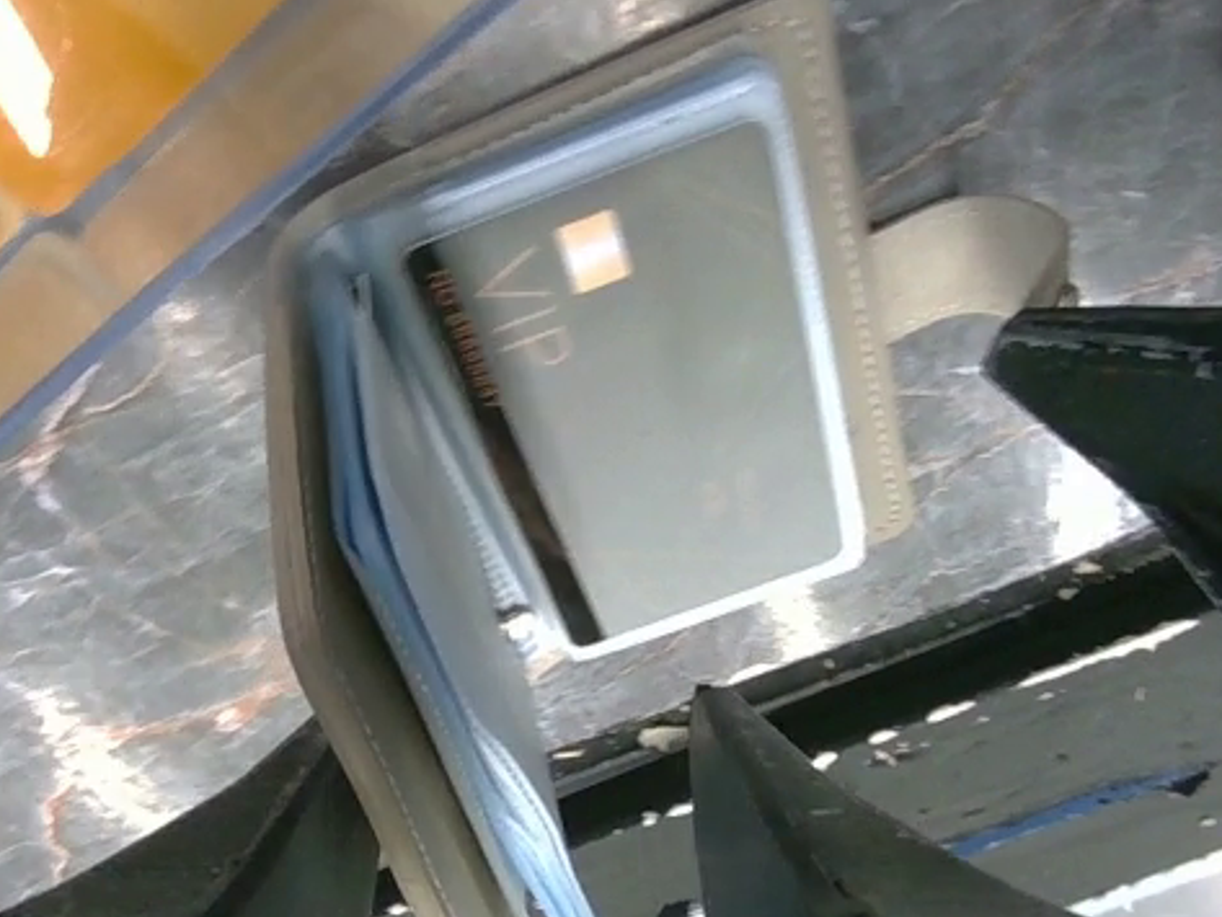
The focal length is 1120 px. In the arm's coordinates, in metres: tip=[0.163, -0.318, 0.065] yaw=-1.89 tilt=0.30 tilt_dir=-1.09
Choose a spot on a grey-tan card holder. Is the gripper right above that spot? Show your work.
Grey-tan card holder: at (773, 32)
Going straight down, the gripper lands at: (501, 586)
Error right in the picture ~ 0.045 m
Error up in the picture ~ 0.070 m
Picture right, in the arm's axes = (cos(yaw), sin(yaw)) = (cos(-1.89), sin(-1.89)) = (-0.314, -0.949)
Picture up, in the arm's axes = (-sin(yaw), cos(yaw)) = (0.949, -0.314)
Move = error right * picture right + error up * picture up = 0.045 * (-0.314, -0.949) + 0.070 * (0.949, -0.314) = (0.052, -0.065) m
Goal = tip + move = (0.163, -0.318) + (0.052, -0.065) = (0.215, -0.383) m
Length of the move = sqrt(0.052**2 + (-0.065)**2) = 0.083 m
Lined up (within 0.02 m)? 0.083 >= 0.02, so no
